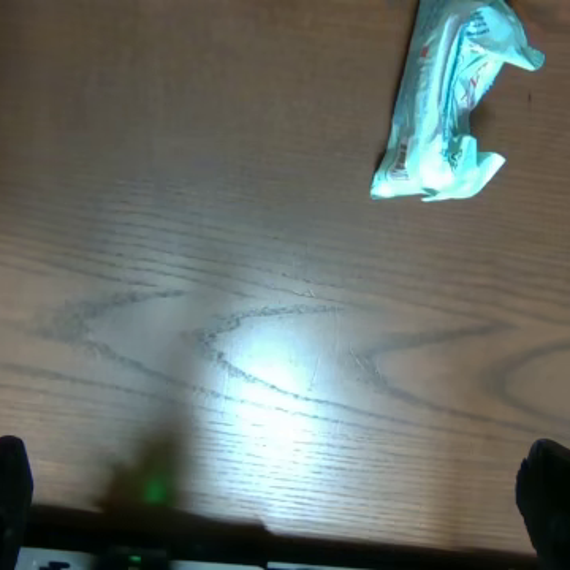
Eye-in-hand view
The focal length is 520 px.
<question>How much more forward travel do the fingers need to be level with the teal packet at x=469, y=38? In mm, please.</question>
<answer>204</answer>
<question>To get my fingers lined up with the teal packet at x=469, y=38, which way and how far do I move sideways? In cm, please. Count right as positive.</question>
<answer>+9.6</answer>
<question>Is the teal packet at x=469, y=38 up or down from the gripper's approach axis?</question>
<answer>up</answer>
